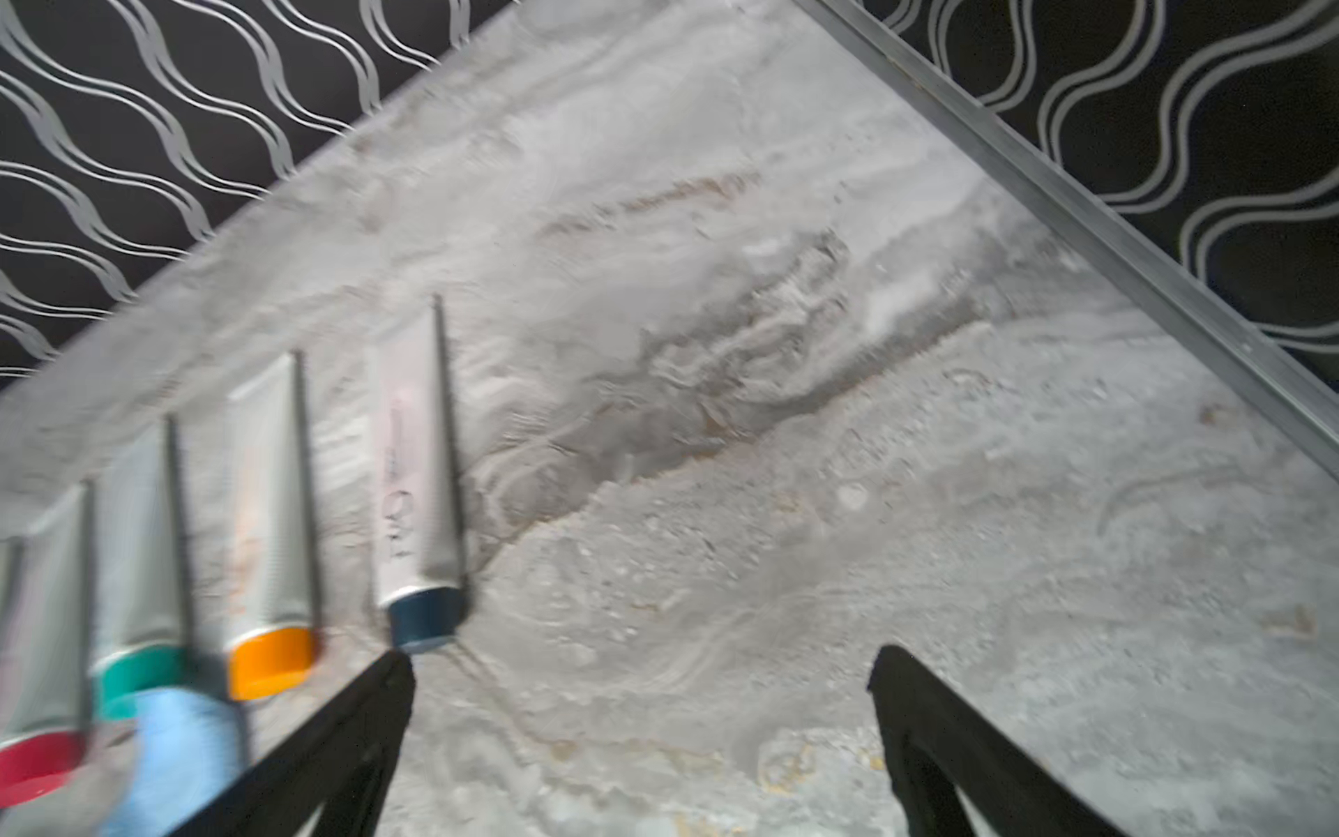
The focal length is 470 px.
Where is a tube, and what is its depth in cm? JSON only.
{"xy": [272, 640], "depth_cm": 21.4}
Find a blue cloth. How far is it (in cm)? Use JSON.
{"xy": [188, 768], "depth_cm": 23.0}
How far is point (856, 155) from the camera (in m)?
0.23
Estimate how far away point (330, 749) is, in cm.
7.2
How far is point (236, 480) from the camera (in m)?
0.27
